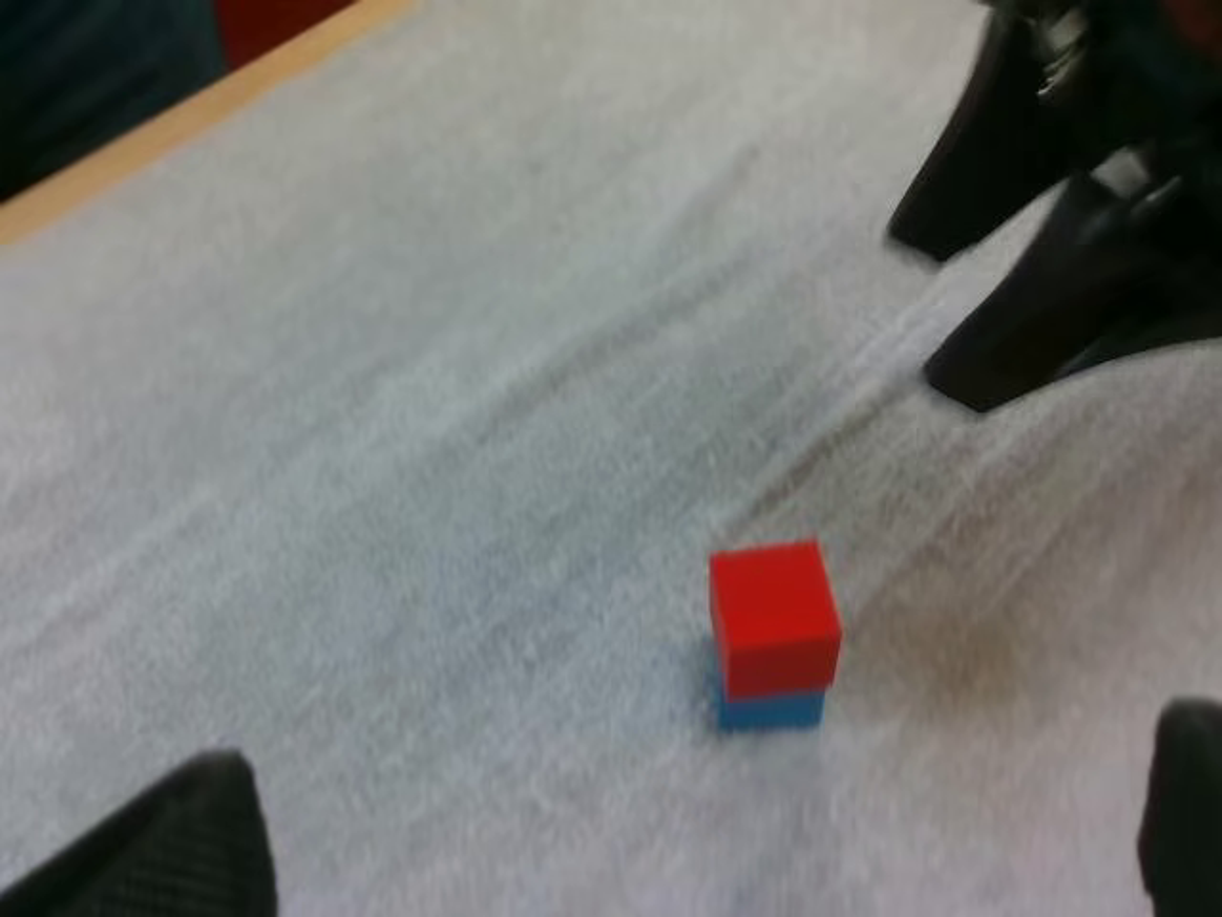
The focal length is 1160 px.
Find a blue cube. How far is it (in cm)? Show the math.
Location: (768, 709)
Edges: (719, 704), (821, 717)
Apparent size = √((821 - 719)² + (717 - 704)²) = 103 px
Real size ≈ 3.8 cm
Distance = focal length · real size / apparent size = 1160 · 3.8 / 103 = 42.8 cm
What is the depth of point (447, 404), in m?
0.54
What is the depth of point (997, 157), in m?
0.30
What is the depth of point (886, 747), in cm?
41.6
